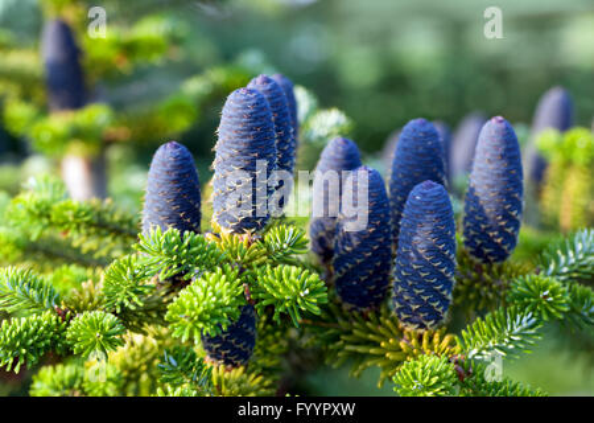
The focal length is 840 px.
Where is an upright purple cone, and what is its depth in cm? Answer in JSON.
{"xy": [494, 194], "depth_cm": 38.3}
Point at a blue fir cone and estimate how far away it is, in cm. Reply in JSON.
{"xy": [425, 258], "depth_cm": 35.4}
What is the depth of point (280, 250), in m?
0.346
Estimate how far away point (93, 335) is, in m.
0.321
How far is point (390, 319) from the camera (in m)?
0.381
